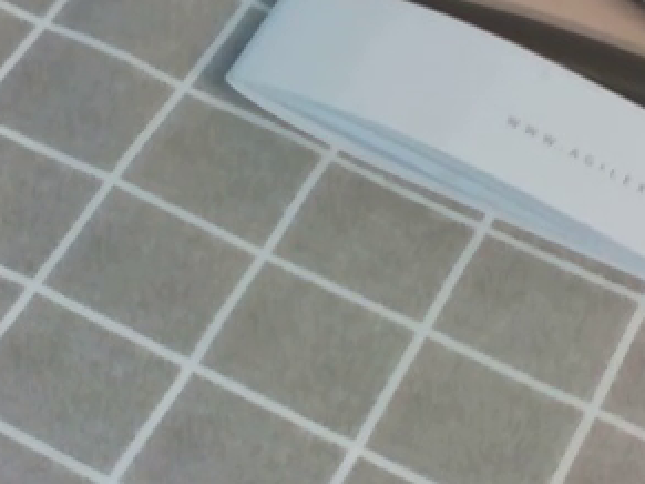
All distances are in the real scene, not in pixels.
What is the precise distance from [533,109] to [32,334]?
0.497ft

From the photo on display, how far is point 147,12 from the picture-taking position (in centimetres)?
40.5

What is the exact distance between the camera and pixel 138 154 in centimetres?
37.6

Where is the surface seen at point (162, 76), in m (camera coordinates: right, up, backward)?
(-0.046, 0.047, -0.392)

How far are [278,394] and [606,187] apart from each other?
0.109m

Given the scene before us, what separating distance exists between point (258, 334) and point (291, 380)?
0.016 m

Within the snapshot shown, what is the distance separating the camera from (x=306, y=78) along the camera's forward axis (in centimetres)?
38.2

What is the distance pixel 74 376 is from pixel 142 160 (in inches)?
2.71

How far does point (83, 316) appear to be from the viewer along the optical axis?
0.348 m

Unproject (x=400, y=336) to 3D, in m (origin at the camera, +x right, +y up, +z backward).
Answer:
(0.020, -0.025, -0.351)

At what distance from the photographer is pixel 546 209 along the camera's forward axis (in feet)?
1.214

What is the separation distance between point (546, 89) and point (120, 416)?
15.2cm

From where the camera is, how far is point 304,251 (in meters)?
0.363

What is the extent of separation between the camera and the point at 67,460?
1.069 ft

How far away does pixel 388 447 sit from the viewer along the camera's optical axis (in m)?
0.334

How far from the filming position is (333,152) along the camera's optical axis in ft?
1.250

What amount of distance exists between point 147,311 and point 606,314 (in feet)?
0.398

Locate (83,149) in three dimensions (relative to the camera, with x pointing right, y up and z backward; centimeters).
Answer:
(-6.6, 2.5, -37.6)
